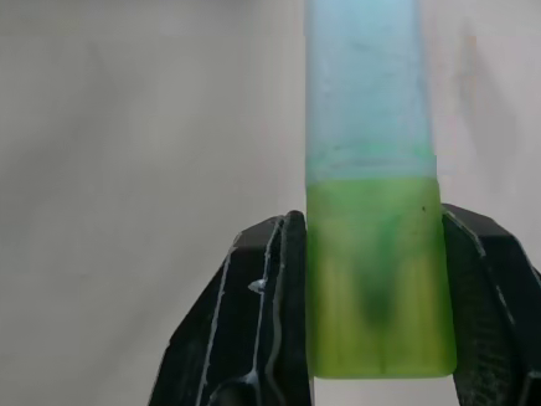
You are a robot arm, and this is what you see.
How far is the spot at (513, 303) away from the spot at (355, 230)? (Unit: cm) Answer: Measured point to point, the spot at (513, 303) and the spot at (355, 230) are 2.9 centimetres apart.
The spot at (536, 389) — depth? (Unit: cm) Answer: From the viewpoint of this photo, the spot at (536, 389) is 5.7 centimetres away.
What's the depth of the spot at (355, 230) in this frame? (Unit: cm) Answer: In camera coordinates, the spot at (355, 230) has a depth of 8.5 centimetres.
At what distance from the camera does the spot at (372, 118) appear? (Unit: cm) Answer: The camera sees the spot at (372, 118) at a depth of 9.2 centimetres.
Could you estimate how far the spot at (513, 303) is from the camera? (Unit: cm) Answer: The spot at (513, 303) sits 6.2 centimetres from the camera.
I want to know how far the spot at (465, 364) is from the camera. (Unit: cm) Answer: The distance from the camera to the spot at (465, 364) is 7.3 centimetres.
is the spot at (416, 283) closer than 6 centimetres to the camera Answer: No
